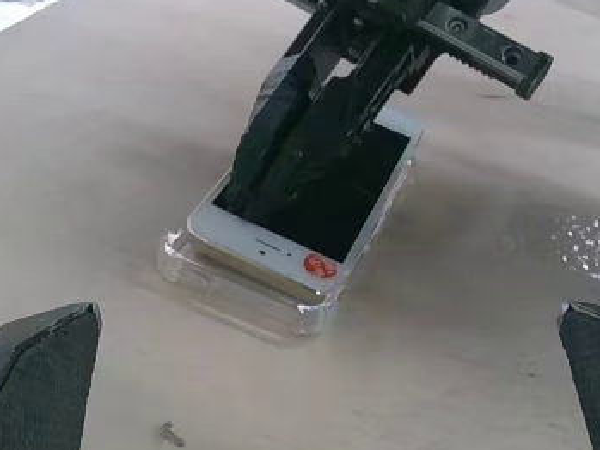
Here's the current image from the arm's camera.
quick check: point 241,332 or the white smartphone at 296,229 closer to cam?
Point 241,332.
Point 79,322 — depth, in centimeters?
Approximately 9.0 centimeters.
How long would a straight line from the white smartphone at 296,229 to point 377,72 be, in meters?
Approximately 0.059 meters.
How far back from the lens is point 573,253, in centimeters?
Approximately 26.2 centimeters.
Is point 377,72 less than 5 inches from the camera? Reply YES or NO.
NO.
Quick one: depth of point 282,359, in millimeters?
Approximately 187 millimeters.
